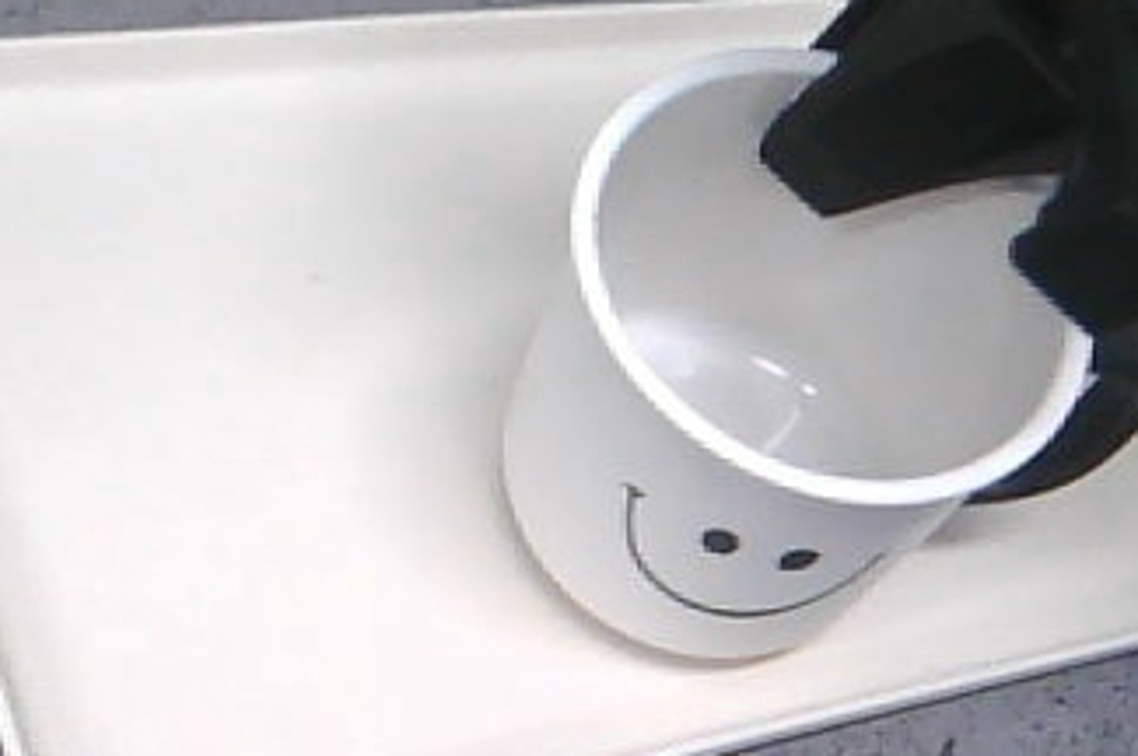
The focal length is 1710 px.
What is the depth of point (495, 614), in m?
0.361
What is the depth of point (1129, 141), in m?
0.237
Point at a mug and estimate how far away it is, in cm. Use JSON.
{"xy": [772, 393], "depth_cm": 37.5}
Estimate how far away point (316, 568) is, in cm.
35.7
